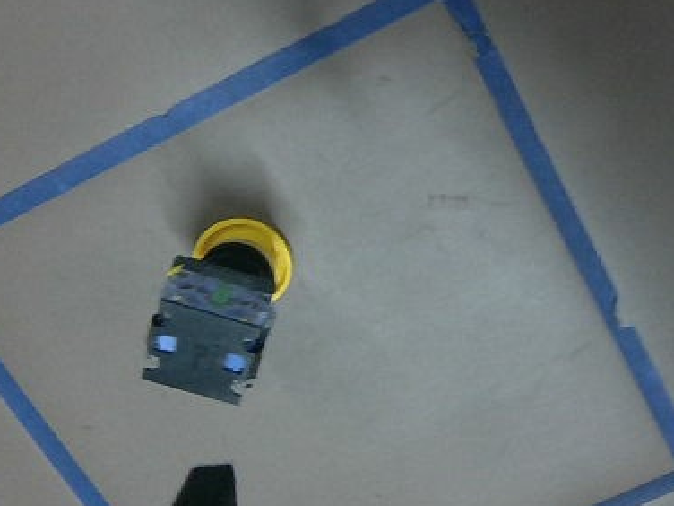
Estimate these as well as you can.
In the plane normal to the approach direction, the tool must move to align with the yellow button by 7 cm to the left and 0 cm up.
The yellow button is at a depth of 26 cm.
